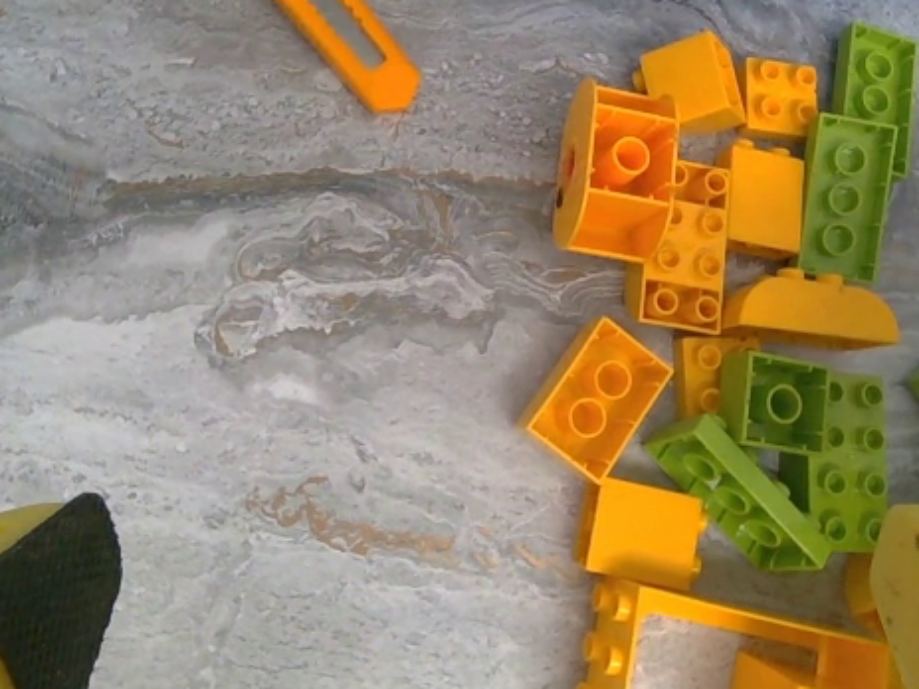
Q1. The green brick seen at (751, 507) — how long is it? Reply in plain English.
A1. close to 6.8 centimetres

Q2. From where this photo was taken, how far away is the green brick seen at (751, 507)? Reply in plain English.
A2. The green brick seen at (751, 507) sits about 27.0 centimetres away.

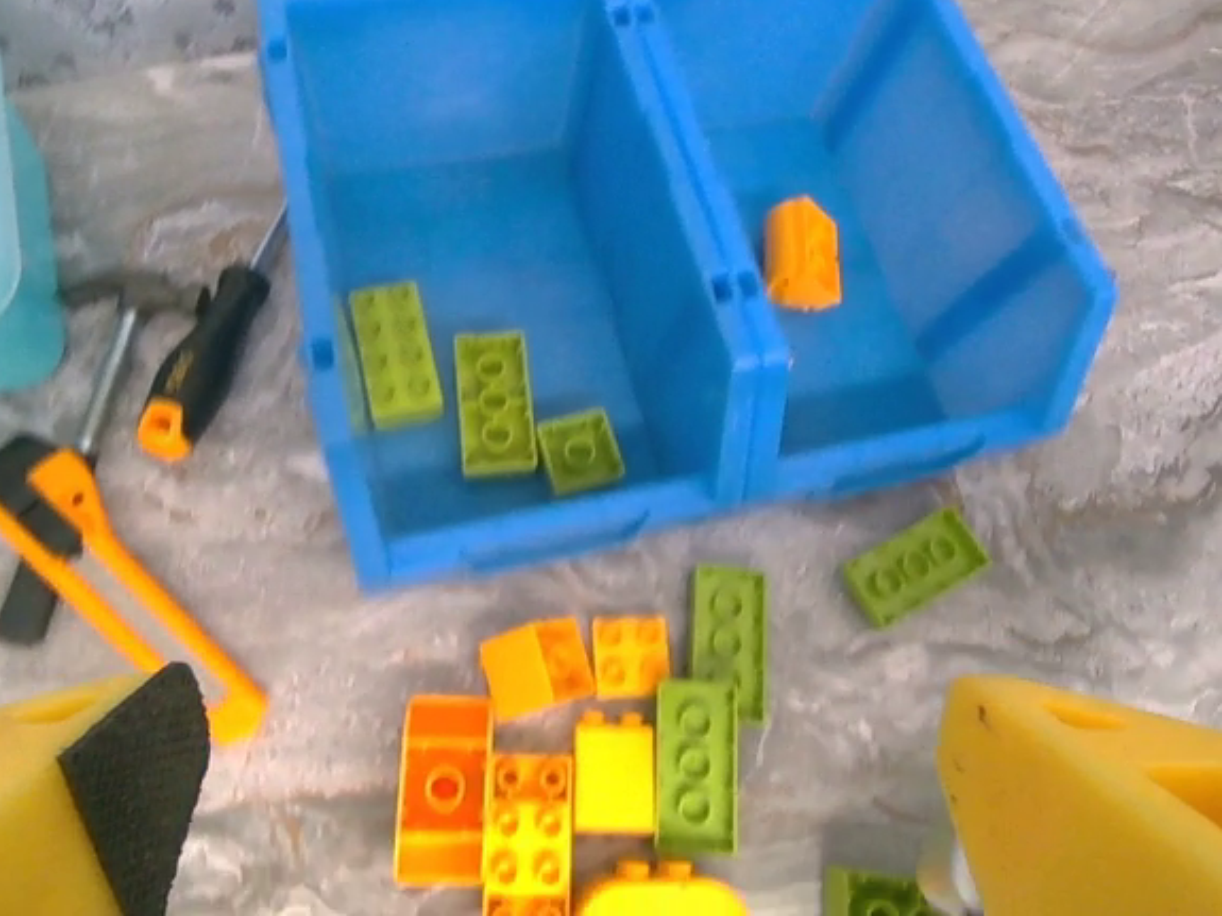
Q3. The orange lego seen at (800, 230) — how long is it? Reply in plain English.
A3. close to 5.5 centimetres

Q4. From where this photo was taken, how far away is the orange lego seen at (800, 230)? Reply in plain English.
A4. The orange lego seen at (800, 230) sits about 41.2 centimetres away.

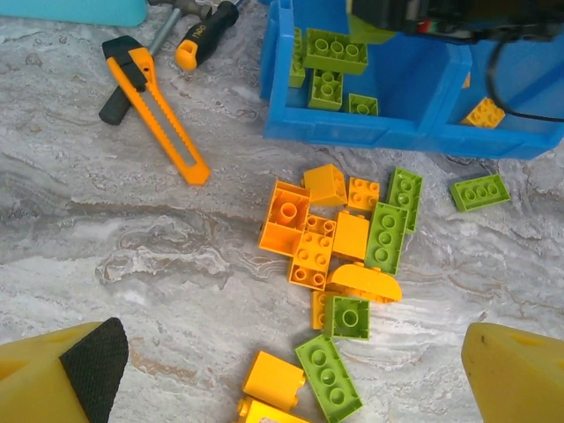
Q5. From where this photo was taken, how far away is the green brick seen at (333, 388)? Reply in plain English.
A5. The green brick seen at (333, 388) sits about 27.6 centimetres away.

